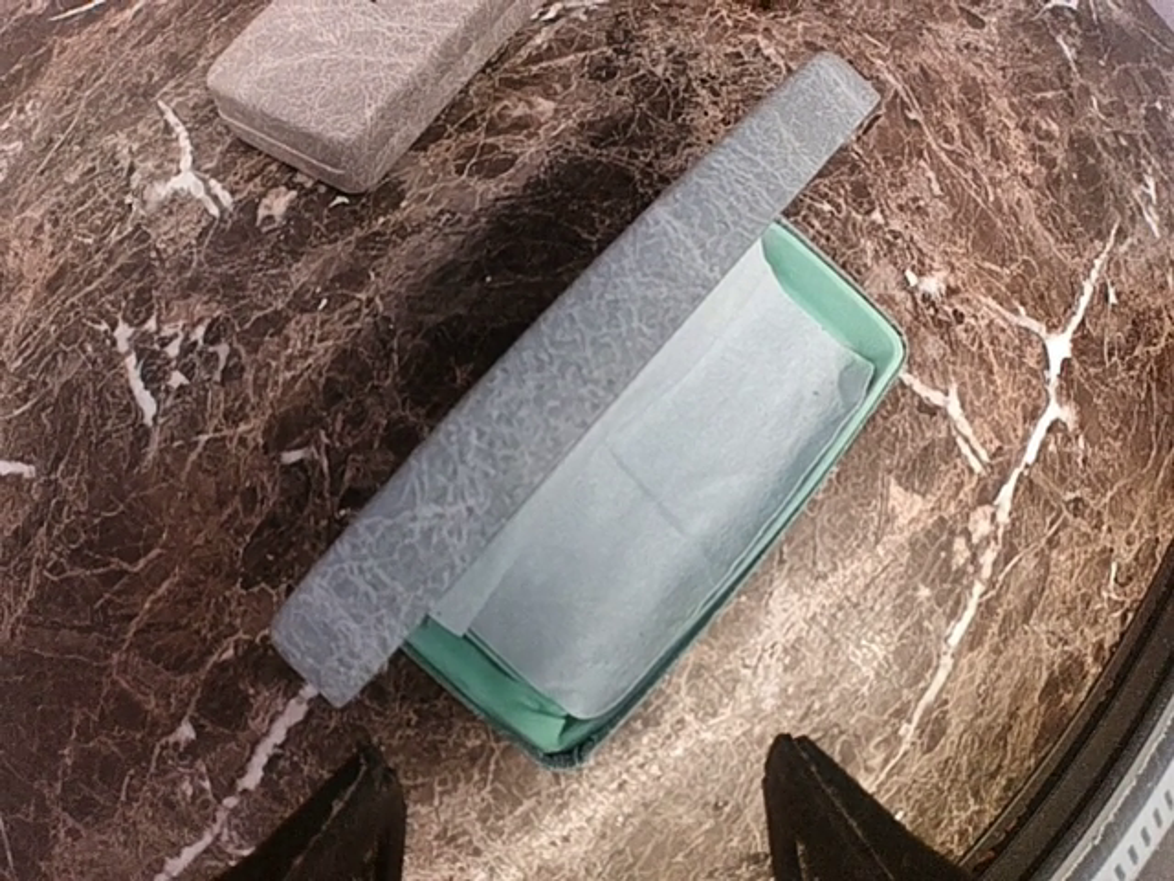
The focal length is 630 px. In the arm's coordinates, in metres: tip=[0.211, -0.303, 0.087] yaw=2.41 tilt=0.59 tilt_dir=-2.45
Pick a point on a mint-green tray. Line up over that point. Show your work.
Mint-green tray: pixel (527, 716)
Going straight down, the gripper lands at: (560, 690)
Error right in the image ≈ -0.009 m
Error up in the image ≈ -0.008 m
Image right, in the arm's axes = (cos(yaw), sin(yaw)) = (cos(2.41), sin(2.41)) = (-0.744, 0.668)
Image up, in the arm's axes = (-sin(yaw), cos(yaw)) = (-0.668, -0.744)
Move = error right × image right + error up × image up = -0.009 × (-0.744, 0.668) + (-0.008) × (-0.668, -0.744) = (0.012, 0.000) m
Goal = tip + move = (0.211, -0.303) + (0.012, 0.000) = (0.223, -0.303) m
Length of the move = √(0.012² + 0.000²) = 0.012 m
Lined up before the move (within 0.02 m)? 0.012 < 0.02, so yes
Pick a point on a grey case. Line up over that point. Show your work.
Grey case: pixel (327, 83)
Going straight down, the gripper lands at: (560, 690)
Error right in the image ≈ -0.066 m
Error up in the image ≈ 0.164 m
Image right, in the arm's axes = (cos(yaw), sin(yaw)) = (cos(2.41), sin(2.41)) = (-0.744, 0.668)
Image up, in the arm's axes = (-sin(yaw), cos(yaw)) = (-0.668, -0.744)
Move = error right × image right + error up × image up = -0.066 × (-0.744, 0.668) + 0.164 × (-0.668, -0.744) = (-0.060, -0.166) m
Goal = tip + move = (0.211, -0.303) + (-0.060, -0.166) = (0.151, -0.469) m
Length of the move = √((-0.060)² + (-0.166)²) = 0.177 m
Lined up before the move (within 0.02 m)? 0.177 ≥ 0.02, so no
